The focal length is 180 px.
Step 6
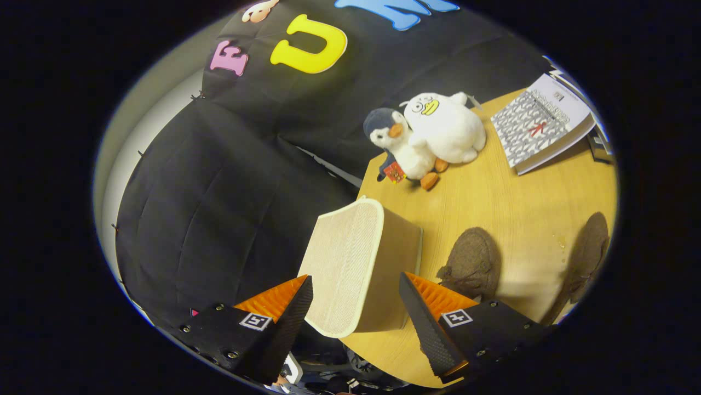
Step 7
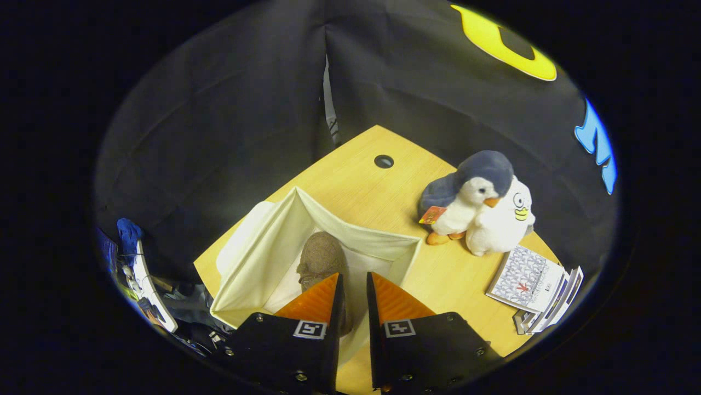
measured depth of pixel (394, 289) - 11.2 cm
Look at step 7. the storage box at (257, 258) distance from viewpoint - 21.7 cm
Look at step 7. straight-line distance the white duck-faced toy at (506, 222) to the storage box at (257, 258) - 42.3 cm
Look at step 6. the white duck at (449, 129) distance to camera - 28.9 cm
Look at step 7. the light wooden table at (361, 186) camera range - 46.2 cm
